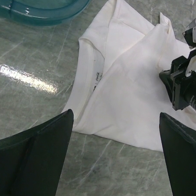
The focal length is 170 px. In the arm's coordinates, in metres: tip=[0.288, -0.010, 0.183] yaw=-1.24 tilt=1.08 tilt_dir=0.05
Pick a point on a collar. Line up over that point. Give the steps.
Collar: pixel (98, 75)
Spot straight below the gripper: (74, 115)
Error right in the picture: about 0.039 m
Error up in the picture: about 0.076 m
Picture right, in the arm's axes = (cos(yaw), sin(yaw)) = (cos(-1.24), sin(-1.24)) = (0.325, -0.946)
Picture up, in the arm's axes = (-sin(yaw), cos(yaw)) = (0.946, 0.325)
Move = error right * picture right + error up * picture up = 0.039 * (0.325, -0.946) + 0.076 * (0.946, 0.325) = (0.085, -0.012) m
Goal = tip + move = (0.288, -0.010) + (0.085, -0.012) = (0.373, -0.022) m
Distance to move = sqrt(0.085^2 + (-0.012)^2) = 0.086 m
Lined up to begin with (within 0.02 m)? 0.086 >= 0.02, so no
